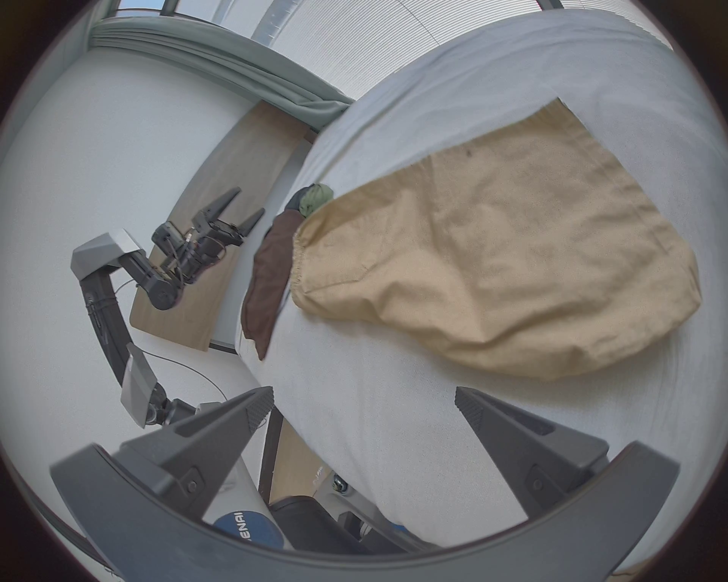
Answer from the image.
the spot at x=424, y=202 or the spot at x=451, y=348 farther away: the spot at x=424, y=202
nearer the camera, the spot at x=271, y=256 or the spot at x=324, y=348: the spot at x=324, y=348
depth at the spot at x=215, y=360: 31.9 inches
the spot at x=324, y=348 / the spot at x=198, y=233 distance: 12.1 inches
the spot at x=281, y=246 vs the spot at x=198, y=233 farther: the spot at x=281, y=246
real distance the spot at x=271, y=256 to the spot at x=281, y=246: 1.6 inches
the spot at x=451, y=348–the spot at x=424, y=202 distance: 6.8 inches
